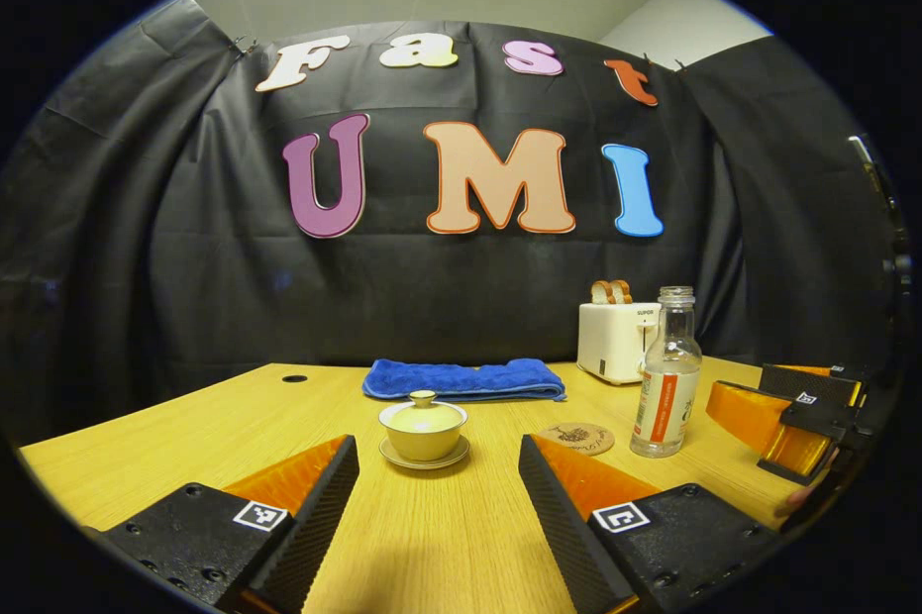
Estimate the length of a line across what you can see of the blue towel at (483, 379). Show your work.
Physical size ≈ 32.7 cm
Edges: (365, 379), (560, 379)
Apparent size = 560 - 365 = 195 px
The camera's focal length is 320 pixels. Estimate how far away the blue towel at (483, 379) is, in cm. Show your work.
Distance = focal length · physical size / apparent size = 320 · 32.7 / 195 = 53.7 cm
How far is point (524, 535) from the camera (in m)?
0.17
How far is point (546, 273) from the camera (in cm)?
70.7
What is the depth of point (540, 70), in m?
0.65
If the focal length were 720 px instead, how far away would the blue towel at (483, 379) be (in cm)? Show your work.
Distance = focal length · physical size / apparent size = 720 · 32.7 / 195 = 120.7 cm
